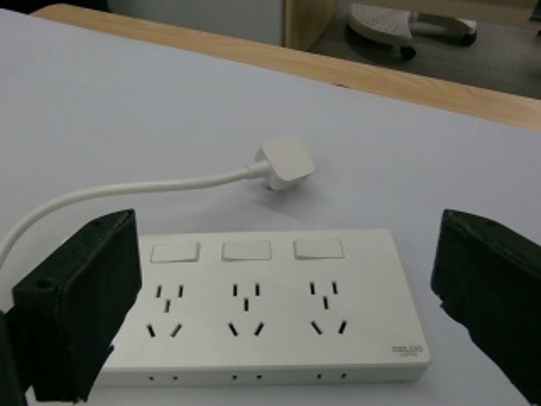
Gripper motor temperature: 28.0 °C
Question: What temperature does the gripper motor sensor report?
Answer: The gripper motor sensor reports 28.0 °C.

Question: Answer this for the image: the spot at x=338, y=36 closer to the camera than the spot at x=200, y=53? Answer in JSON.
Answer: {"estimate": false}

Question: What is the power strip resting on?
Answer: The power strip is resting on a table with a pale surface.

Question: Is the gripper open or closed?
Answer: Open

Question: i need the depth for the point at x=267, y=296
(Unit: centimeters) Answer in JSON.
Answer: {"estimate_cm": 20.6}

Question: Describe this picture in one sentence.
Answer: A robot gripper with two black fingers is over a white power strip on a pale table, with a white plug and its cord lying behind it.

